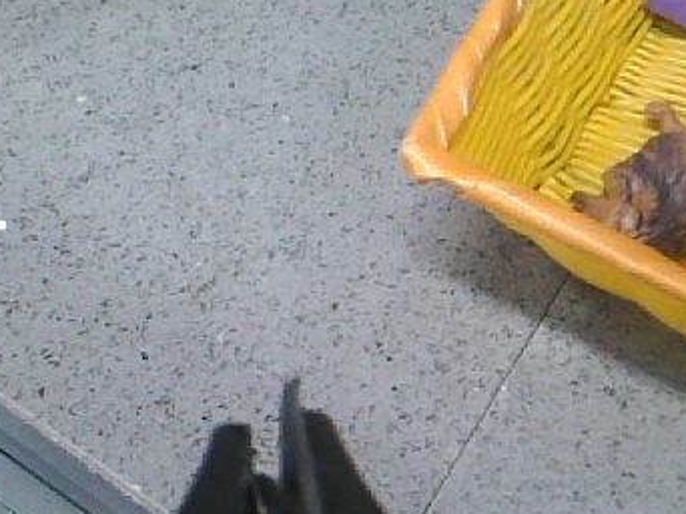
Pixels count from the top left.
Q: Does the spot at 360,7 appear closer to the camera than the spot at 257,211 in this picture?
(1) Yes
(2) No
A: 2
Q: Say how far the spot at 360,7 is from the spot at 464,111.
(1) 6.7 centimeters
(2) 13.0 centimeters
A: 2
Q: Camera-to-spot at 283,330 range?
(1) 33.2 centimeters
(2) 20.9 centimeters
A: 1
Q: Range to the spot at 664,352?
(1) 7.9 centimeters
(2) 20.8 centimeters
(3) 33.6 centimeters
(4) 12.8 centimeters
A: 3
